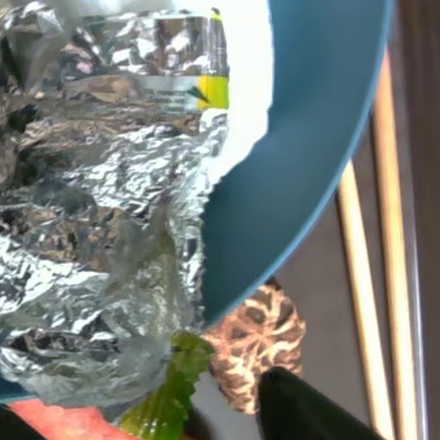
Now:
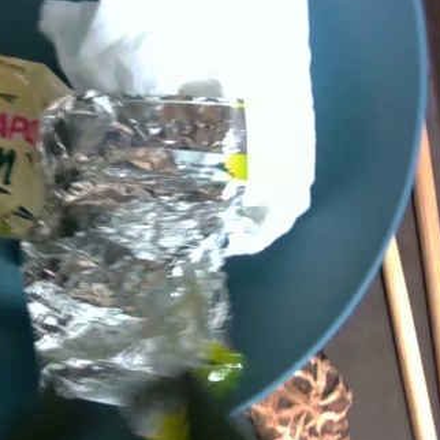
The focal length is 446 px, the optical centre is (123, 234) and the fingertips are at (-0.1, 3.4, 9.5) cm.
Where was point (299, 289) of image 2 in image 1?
[253, 214]
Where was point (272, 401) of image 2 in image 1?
[225, 331]
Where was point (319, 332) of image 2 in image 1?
[270, 259]
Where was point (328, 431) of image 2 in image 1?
[281, 360]
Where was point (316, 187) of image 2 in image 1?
[274, 109]
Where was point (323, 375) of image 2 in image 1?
[277, 304]
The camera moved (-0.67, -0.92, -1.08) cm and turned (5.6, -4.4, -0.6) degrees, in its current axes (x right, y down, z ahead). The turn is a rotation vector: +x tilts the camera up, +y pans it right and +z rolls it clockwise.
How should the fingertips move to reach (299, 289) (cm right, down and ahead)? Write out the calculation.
Match in image 1: (253, 214)
Lens distortion: small
Corrected for the turn = (253, 214) rotated by (-5.6, 4.4, 0.6) degrees = (291, 259)
Parallax in y = 259 - 289 = -30 px
Pixels from centre = 259 - 234 = 25 px
Depth = (focal length * move down - pixels from centre * move ahead) / parallax = (446 * (-0.92) - 25 * (-1.08)) / (-30) = (-410.32 - (-27)) / (-30) = -383.32 / (-30) = 12.8 cm
Right of the camera = (x - centre x) * depth / focal length = (299 - 123) * 12.8 / 446 = 5.1 cm
Down from the camera = (y - centre y) * depth / focal length = (289 - 234) * 12.8 / 446 = 1.6 cm
From the fingertips = (right, down, depth) - fingertips = (5.1, 1.6, 12.8) - (-0.1, 3.4, 9.5) = (5.2, -1.8, 3.3) cm
Between the fingers? no
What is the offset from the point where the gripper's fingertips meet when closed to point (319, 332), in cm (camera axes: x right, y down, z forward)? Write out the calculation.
Match in image 1: (270, 259)
Lens distortion: small
Corrected for the turn = (270, 259) rotated by (-5.6, 4.4, 0.6) degrees = (310, 306)
Parallax in y = 306 - 332 = -26 px
Pixels from centre = 306 - 234 = 72 px
Depth = (focal length * move down - pixels from centre * move ahead) / parallax = (446 * (-0.92) - 72 * (-1.08)) / (-26) = (-410.32 - (-77.76)) / (-26) = -332.56 / (-26) = 12.8 cm
Right of the camera = (x - centre x) * depth / focal length = (319 - 123) * 12.8 / 446 = 5.6 cm
Down from the camera = (y - centre y) * depth / focal length = (332 - 234) * 12.8 / 446 = 2.8 cm
From the fingertips = (right, down, depth) - fingertips = (5.6, 2.8, 12.8) - (-0.1, 3.4, 9.5) = (5.7, -0.6, 3.3) cm
Between the fingers? no
